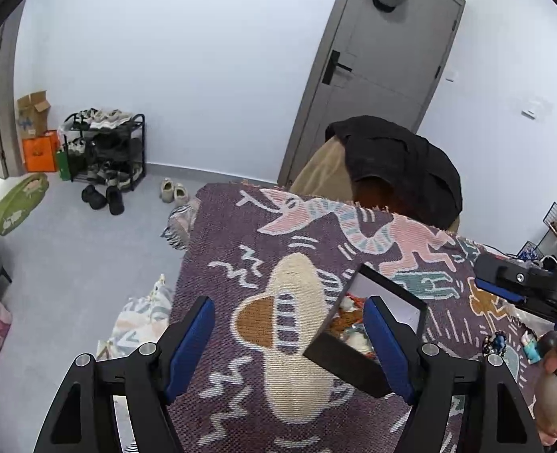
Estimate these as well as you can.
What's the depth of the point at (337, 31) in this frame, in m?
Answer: 1.120 m.
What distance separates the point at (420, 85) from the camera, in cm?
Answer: 131.9 cm.
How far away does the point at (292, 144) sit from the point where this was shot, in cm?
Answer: 162.9 cm.
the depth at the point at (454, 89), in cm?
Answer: 112.0 cm.
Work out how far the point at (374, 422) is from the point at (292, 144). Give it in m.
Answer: 1.638 m.
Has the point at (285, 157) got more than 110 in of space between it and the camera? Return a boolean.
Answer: False
